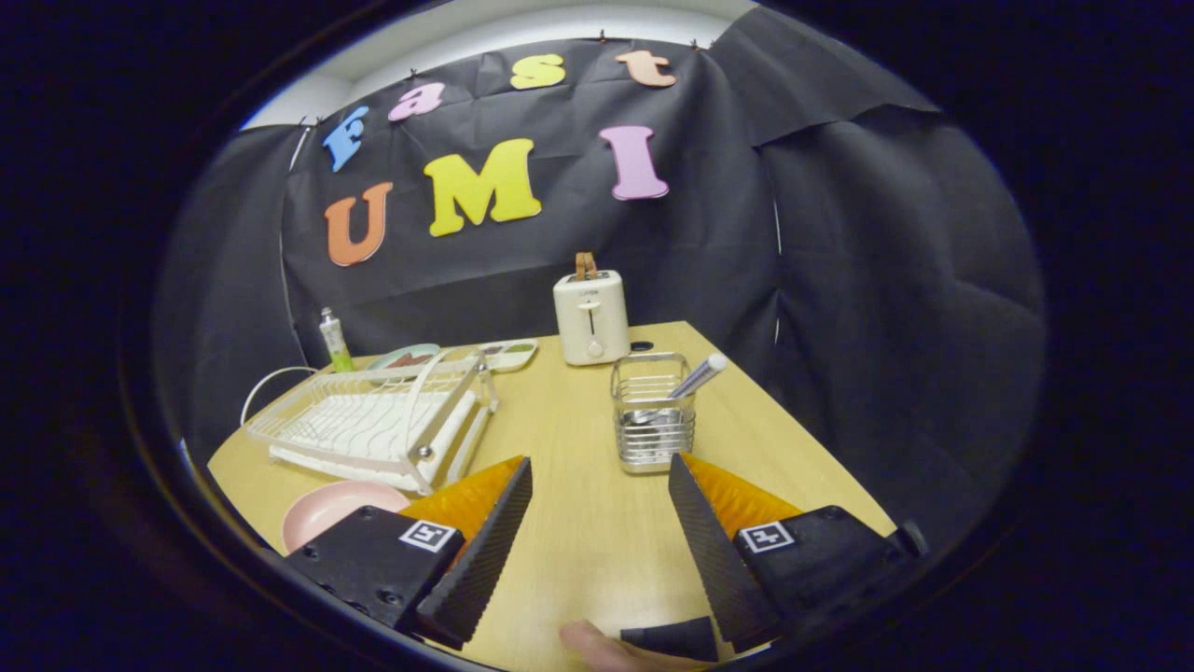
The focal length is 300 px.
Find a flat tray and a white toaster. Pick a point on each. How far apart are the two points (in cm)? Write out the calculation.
Flat tray: pixel (507, 352), depth ≈ 63.9 cm
White toaster: pixel (590, 317), depth ≈ 49.9 cm
Difference across the image ≈ 20.3 cm
Depth difference = 63.9 - 49.9 = 14.0 cm
Distance = sqrt(difference across the image^2 + depth difference^2) = sqrt(20.3^2 + 14.0^2) = 24.7 cm
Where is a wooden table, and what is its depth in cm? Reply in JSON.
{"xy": [578, 523], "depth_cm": 20.4}
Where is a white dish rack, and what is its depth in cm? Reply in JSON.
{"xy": [374, 424], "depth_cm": 34.6}
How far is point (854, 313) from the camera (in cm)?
53.0
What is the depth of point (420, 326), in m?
0.81
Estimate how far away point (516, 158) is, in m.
0.69
